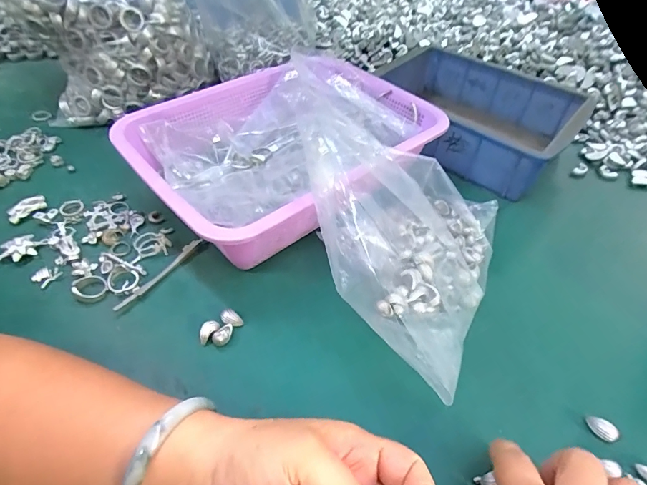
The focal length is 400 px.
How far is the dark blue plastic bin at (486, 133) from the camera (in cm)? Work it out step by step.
Endpoints: (376, 72), (569, 144)
Real size: about 27.1 cm
Size in pixels = sqrt((569 - 376)^2 + (144 - 72)^2) = 206 px
Distance from the camera = focal length * real size / size in pixels = 400 * 27.1 / 206 = 52.6 cm
